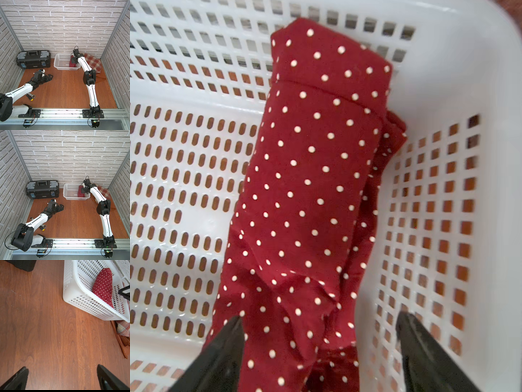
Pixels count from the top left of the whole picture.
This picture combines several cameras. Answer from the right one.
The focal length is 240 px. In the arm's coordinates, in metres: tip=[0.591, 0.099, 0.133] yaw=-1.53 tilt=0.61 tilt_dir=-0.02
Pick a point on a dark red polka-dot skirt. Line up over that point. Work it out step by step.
Dark red polka-dot skirt: at (312, 189)
Going straight down, the gripper lands at: (326, 298)
Error right in the image ≈ -0.009 m
Error up in the image ≈ 0.060 m
Image right, in the arm's axes = (cos(yaw), sin(yaw)) = (cos(-1.53), sin(-1.53)) = (0.041, -0.999)
Image up, in the arm's axes = (-sin(yaw), cos(yaw)) = (0.999, 0.041)
Move = error right * image right + error up * image up = -0.009 * (0.041, -0.999) + 0.060 * (0.999, 0.041) = (0.060, 0.011) m
New position = tip + move = (0.591, 0.099) + (0.060, 0.011) = (0.651, 0.110) m
Distance to move = sqrt(0.060^2 + 0.011^2) = 0.061 m
Lined up to begin with (within 0.02 m)? 0.061 >= 0.02, so no
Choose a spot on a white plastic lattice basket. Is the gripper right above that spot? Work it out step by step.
White plastic lattice basket: at (511, 92)
Going straight down, the gripper lands at: (326, 298)
Error right in the image ≈ 0.082 m
Error up in the image ≈ 0.095 m
Image right, in the arm's axes = (cos(yaw), sin(yaw)) = (cos(-1.53), sin(-1.53)) = (0.041, -0.999)
Image up, in the arm's axes = (-sin(yaw), cos(yaw)) = (0.999, 0.041)
Move = error right * image right + error up * image up = 0.082 * (0.041, -0.999) + 0.095 * (0.999, 0.041) = (0.098, -0.078) m
New position = tip + move = (0.591, 0.099) + (0.098, -0.078) = (0.689, 0.021) m
Distance to move = sqrt(0.098^2 + (-0.078)^2) = 0.125 m
Lined up (within 0.02 m)? 0.125 >= 0.02, so no
